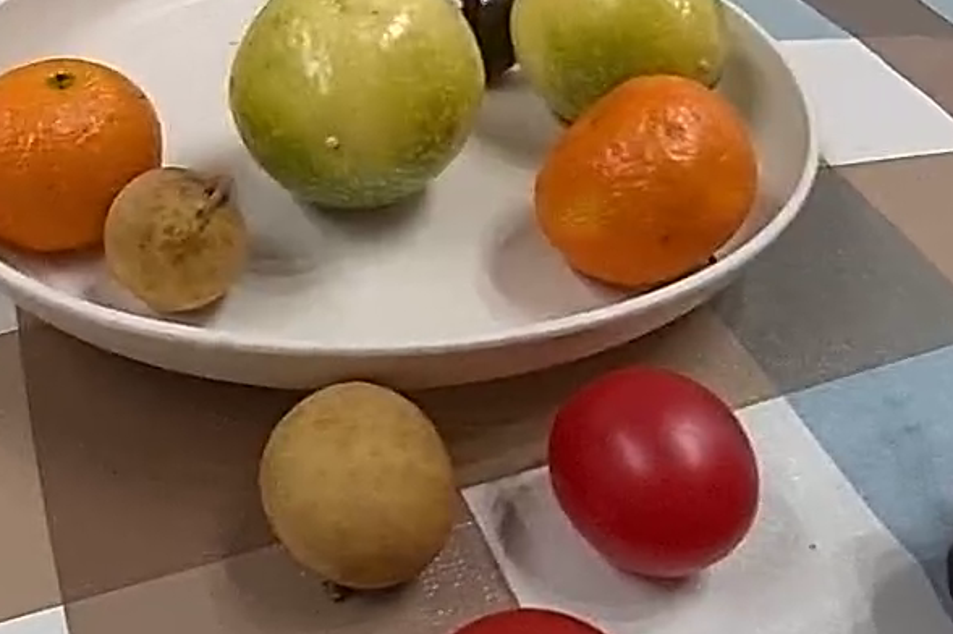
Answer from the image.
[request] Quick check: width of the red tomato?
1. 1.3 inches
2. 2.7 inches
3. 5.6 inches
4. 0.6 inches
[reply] 1.
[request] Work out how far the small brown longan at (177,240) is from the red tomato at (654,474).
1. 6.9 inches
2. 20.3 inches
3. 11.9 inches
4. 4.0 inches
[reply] 4.
